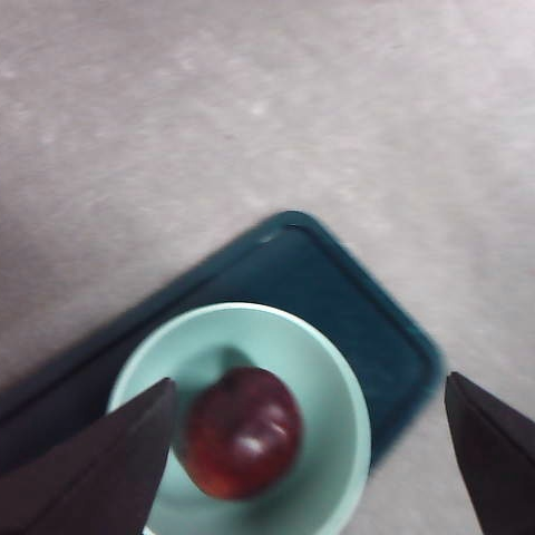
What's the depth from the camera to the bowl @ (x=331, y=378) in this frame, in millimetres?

276 millimetres

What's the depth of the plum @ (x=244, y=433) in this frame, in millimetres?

251 millimetres

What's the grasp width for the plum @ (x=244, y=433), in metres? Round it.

0.06 metres

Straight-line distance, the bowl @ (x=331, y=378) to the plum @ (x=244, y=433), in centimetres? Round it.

5 centimetres

